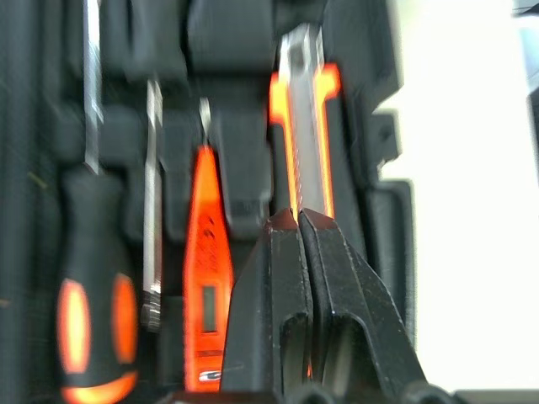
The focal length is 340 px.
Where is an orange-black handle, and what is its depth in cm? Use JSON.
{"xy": [88, 328], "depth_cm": 10.8}
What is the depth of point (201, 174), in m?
0.123
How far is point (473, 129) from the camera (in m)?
0.157
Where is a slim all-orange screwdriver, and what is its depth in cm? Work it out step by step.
Position in the image: (205, 269)
Opposite edges: (187, 244), (227, 244)
Span in pixels = 227 - 187 = 40 px
Physical span: about 1.5 cm
Distance = focal length * physical span / span in pixels = 340 * 1.5 / 40 = 12.8 cm
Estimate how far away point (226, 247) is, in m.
0.122
